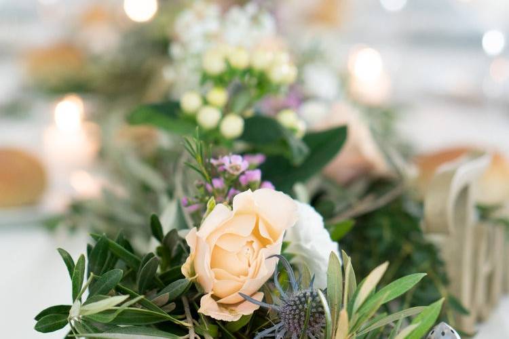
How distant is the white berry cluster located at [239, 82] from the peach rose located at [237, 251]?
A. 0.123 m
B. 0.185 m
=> B
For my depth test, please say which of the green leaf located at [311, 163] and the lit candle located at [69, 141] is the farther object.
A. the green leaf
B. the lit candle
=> B
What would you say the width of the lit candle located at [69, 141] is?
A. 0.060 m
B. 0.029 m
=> A
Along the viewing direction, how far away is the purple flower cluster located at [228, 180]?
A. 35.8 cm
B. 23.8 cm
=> A
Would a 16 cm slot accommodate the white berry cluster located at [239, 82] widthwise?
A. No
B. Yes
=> B
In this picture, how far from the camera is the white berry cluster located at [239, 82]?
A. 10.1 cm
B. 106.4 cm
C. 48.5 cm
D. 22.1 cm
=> C
